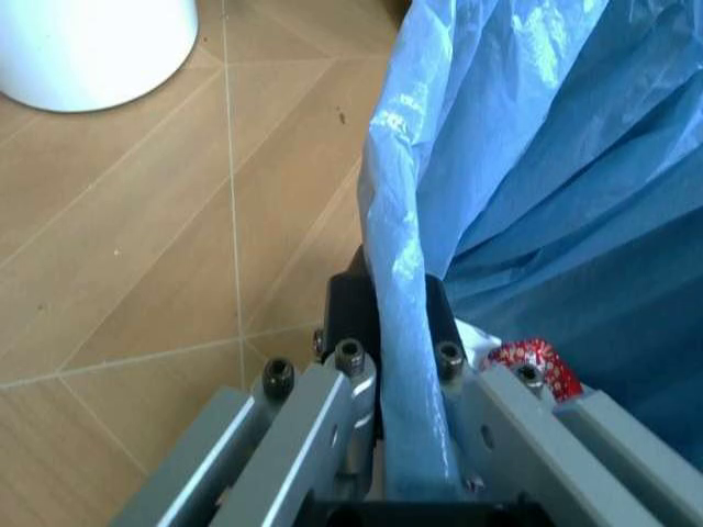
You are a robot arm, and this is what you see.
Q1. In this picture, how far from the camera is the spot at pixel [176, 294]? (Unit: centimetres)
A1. 45.3 cm

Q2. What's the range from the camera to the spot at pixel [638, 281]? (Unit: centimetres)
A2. 17.9 cm

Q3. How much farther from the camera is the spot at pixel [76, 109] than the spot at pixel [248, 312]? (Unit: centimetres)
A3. 8.3 cm

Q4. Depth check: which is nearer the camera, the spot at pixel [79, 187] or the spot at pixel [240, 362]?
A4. The spot at pixel [240, 362]

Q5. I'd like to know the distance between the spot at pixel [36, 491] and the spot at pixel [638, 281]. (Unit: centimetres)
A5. 51.9 cm

